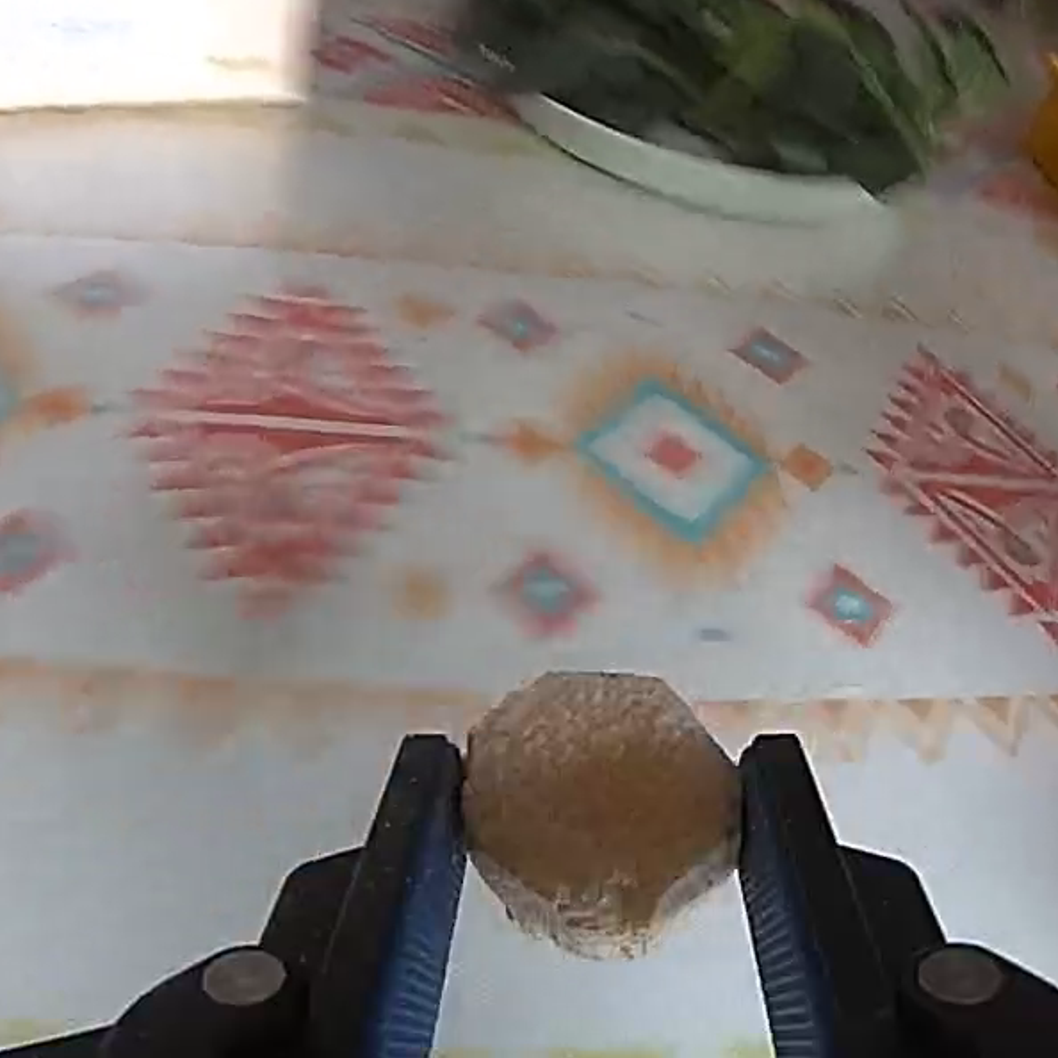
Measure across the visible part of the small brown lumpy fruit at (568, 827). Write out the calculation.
Real size: about 3.1 cm
Endpoints: (489, 887), (704, 726)
Size in pixels = sqrt((704 - 489)^2 + (887 - 726)^2) = 269 px
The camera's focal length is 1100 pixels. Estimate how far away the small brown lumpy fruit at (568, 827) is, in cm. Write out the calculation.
Depth = focal length * real size / size in pixels = 1100 * 3.1 / 269 = 12.7 cm
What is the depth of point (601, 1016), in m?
0.17
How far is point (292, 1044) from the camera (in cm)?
6.9
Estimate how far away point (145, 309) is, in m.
0.27
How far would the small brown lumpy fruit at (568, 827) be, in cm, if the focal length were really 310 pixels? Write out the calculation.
Depth = focal length * real size / size in pixels = 310 * 3.1 / 269 = 3.6 cm
